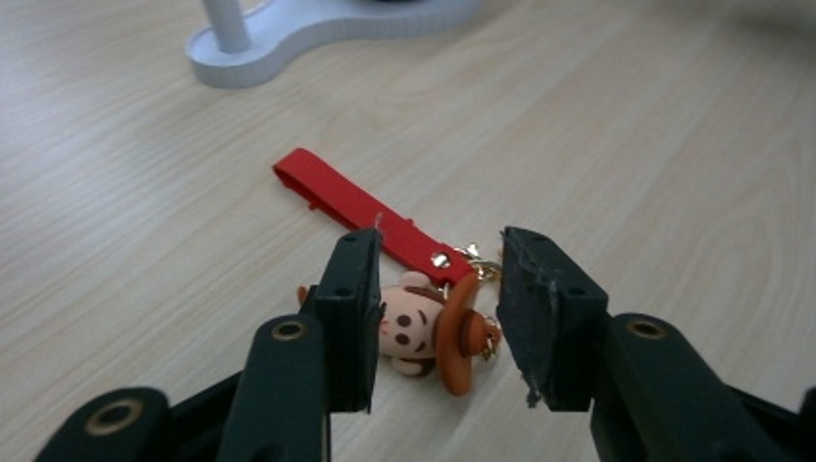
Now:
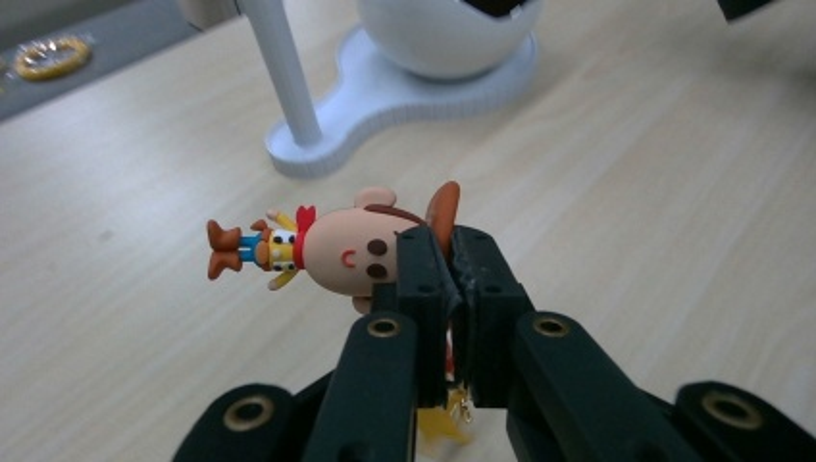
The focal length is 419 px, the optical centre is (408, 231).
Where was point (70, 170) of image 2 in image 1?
out of view
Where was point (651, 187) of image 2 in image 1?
[595, 104]
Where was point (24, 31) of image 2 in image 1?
out of view
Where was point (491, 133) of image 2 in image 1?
[436, 53]
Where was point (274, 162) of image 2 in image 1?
[195, 70]
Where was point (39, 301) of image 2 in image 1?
out of view
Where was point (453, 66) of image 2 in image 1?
out of view
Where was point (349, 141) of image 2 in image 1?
[281, 51]
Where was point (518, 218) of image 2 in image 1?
[461, 128]
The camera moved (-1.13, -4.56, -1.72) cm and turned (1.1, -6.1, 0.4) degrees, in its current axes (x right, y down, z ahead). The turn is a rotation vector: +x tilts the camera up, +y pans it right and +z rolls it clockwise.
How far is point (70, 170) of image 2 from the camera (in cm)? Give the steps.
In image 1: out of view, so can't triangulate
Depth by eye: about 30.3 cm
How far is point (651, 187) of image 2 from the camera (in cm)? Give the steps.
In image 1: (595, 104)
Lens distortion: small
Without the rotation = (595, 104) rotated by (-1.1, 6.1, -0.4) degrees = (649, 104)
Parallax in y = 104 - 187 = -83 px
Pixels from centre = 104 - 231 = -127 px
Depth = (focal length * move down - pixels from centre * move ahead) / parallax = (419 * (-4.56) - (-127) * (-1.72)) / (-83) = (-1910.64 - 218.44) / (-83) = -2129.08 / (-83) = 25.7 cm
